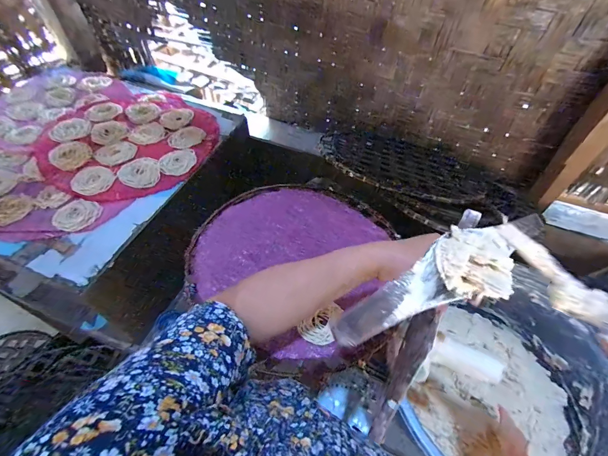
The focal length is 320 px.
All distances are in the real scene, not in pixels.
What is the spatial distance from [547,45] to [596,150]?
22.5 cm

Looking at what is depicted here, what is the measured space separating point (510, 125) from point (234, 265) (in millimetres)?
712

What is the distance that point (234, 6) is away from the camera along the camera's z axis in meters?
0.84

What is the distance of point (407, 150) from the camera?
0.89 metres

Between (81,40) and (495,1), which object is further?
(81,40)

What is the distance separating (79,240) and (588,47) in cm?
97.3

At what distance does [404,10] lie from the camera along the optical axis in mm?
675

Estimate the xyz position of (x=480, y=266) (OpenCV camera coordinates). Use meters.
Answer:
(0.167, 0.036, 0.298)

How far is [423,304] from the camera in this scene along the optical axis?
0.28m

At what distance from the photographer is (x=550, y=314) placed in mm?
635

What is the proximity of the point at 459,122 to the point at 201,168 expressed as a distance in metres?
0.63

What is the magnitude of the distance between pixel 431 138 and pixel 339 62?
31.3 cm

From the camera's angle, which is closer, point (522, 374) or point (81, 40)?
point (522, 374)

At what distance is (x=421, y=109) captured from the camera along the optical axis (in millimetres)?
806

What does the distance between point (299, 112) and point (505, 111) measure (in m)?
0.55

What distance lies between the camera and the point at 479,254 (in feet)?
0.99

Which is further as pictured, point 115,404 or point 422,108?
point 422,108

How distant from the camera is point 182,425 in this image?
0.688 ft

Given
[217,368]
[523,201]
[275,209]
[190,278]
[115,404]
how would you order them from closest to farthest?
[115,404]
[217,368]
[190,278]
[275,209]
[523,201]

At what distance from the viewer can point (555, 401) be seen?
56.3 cm

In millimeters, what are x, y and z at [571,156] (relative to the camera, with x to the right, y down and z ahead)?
(555, -147, 656)

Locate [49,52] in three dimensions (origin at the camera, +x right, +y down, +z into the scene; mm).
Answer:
(-824, -566, 1055)

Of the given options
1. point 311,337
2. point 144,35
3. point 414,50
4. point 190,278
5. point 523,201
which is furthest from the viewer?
point 144,35
